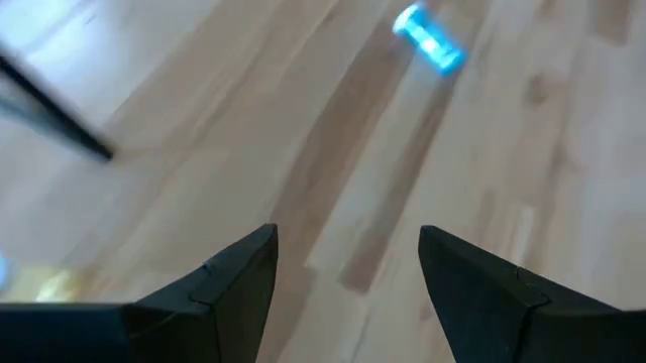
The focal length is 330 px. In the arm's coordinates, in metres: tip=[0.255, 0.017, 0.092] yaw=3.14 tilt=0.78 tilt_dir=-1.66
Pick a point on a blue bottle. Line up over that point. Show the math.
Blue bottle: pixel (428, 38)
Where the gripper would land: (327, 284)
Offset right in the picture ≈ 0.086 m
Offset up in the picture ≈ 0.197 m
Picture right, in the arm's axes = (cos(yaw), sin(yaw)) = (cos(3.14), sin(3.14)) = (-1.000, 0.002)
Picture up, in the arm's axes = (-sin(yaw), cos(yaw)) = (-0.002, -1.000)
Move = offset right × picture right + offset up × picture up = 0.086 × (-1.000, 0.002) + 0.197 × (-0.002, -1.000) = (-0.086, -0.197) m
New position = tip + move = (0.255, 0.017) + (-0.086, -0.197) = (0.169, -0.180) m
Length of the move = √((-0.086)² + (-0.197)²) = 0.215 m
Already lined up (within 0.02 m)? 0.215 ≥ 0.02, so no
